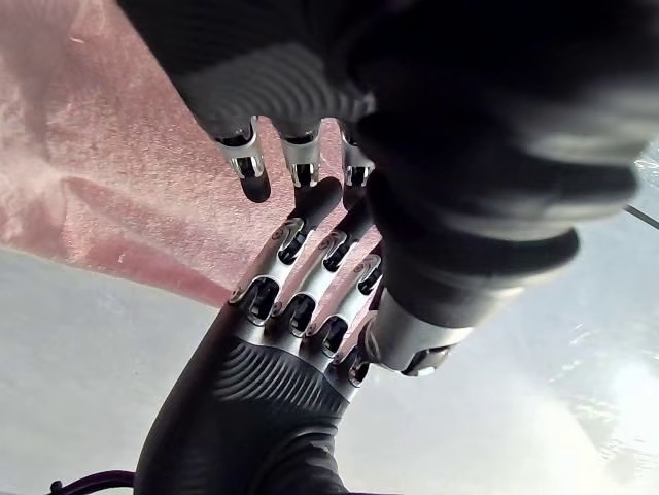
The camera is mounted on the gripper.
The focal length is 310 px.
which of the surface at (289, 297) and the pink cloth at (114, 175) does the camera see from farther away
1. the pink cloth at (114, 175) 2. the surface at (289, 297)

1

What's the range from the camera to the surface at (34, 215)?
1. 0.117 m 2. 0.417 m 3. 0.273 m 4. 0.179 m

3

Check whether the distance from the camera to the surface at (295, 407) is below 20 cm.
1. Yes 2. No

1

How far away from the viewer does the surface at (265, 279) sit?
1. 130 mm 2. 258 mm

1

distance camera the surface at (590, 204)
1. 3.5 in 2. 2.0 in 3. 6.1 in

2

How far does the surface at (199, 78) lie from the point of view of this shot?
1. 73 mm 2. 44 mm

1

